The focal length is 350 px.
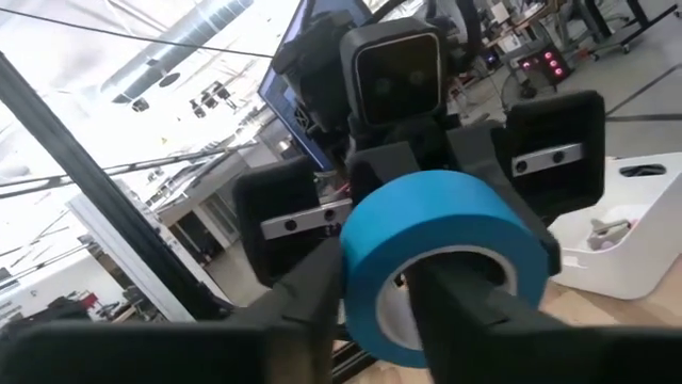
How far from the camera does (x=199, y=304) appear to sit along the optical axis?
1.897ft

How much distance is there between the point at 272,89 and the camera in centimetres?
118.6

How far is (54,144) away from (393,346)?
620 mm

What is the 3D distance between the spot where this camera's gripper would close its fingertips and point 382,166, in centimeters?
5.3

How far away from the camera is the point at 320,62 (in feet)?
0.742

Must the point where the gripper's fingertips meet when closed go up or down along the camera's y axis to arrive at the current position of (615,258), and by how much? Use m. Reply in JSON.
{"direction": "down", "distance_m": 0.054}

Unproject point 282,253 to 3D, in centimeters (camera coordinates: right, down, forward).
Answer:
(-3.0, 3.1, 18.0)

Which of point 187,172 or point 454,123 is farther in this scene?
point 187,172

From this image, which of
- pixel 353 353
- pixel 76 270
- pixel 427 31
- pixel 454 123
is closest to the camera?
pixel 427 31

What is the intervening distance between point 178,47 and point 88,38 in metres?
0.756

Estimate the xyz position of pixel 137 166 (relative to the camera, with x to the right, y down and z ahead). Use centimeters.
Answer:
(-231.0, -30.2, 391.9)

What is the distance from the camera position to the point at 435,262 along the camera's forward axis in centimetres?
8.7

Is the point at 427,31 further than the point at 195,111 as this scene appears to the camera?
No

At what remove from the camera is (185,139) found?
4.216 metres

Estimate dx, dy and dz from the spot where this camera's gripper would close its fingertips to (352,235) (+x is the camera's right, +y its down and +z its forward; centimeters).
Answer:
(-0.7, -0.6, -0.8)

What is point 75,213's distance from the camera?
3538 millimetres

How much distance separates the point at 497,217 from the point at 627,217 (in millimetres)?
561

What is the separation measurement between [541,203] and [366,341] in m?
0.133

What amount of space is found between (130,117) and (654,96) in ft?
15.801

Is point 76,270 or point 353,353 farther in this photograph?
point 76,270

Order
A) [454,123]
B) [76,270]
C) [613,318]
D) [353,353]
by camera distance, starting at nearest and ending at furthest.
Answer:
1. [454,123]
2. [613,318]
3. [353,353]
4. [76,270]

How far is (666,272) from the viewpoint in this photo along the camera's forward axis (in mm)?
407

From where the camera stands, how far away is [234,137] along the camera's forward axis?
4402mm

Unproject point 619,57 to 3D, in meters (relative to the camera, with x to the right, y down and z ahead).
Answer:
(2.896, -1.416, 3.565)

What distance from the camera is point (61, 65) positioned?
9.940ft

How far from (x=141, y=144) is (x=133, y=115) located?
1.077 ft

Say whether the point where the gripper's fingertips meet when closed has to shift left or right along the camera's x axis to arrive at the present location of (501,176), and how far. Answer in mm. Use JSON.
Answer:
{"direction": "right", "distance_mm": 54}
